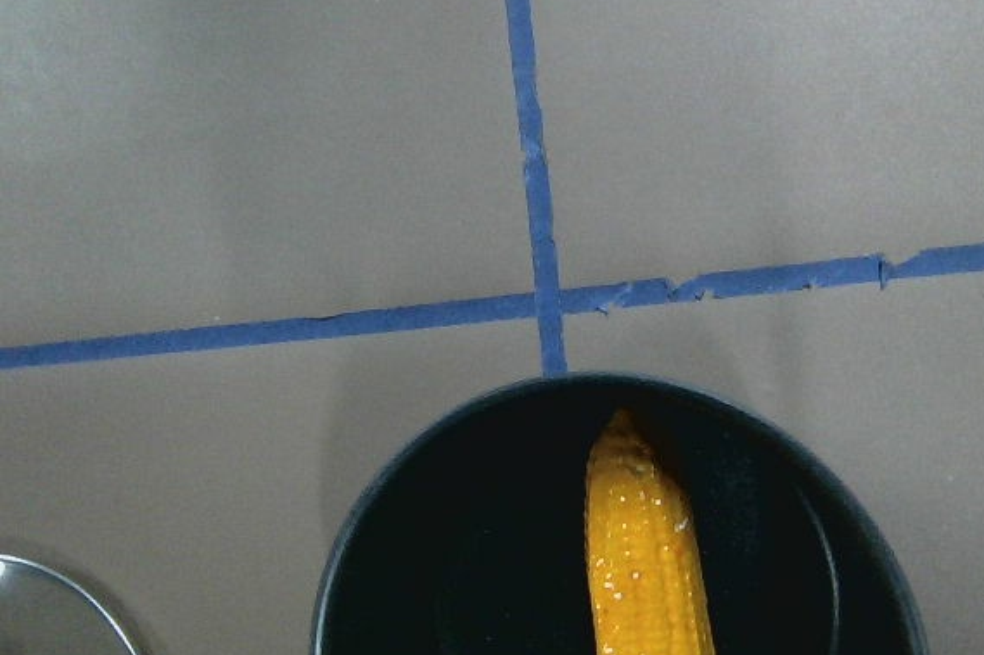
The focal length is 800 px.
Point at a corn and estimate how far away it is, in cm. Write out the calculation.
Location: (654, 652)
Edges: (588, 578), (700, 567)
Size in pixels = √((700 - 588)² + (578 - 567)²) = 113 px
Physical size ≈ 3.7 cm
Distance = focal length × physical size / size in pixels = 800 × 3.7 / 113 = 26.2 cm
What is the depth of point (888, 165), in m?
0.298
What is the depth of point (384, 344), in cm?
33.3
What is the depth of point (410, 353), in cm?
33.0
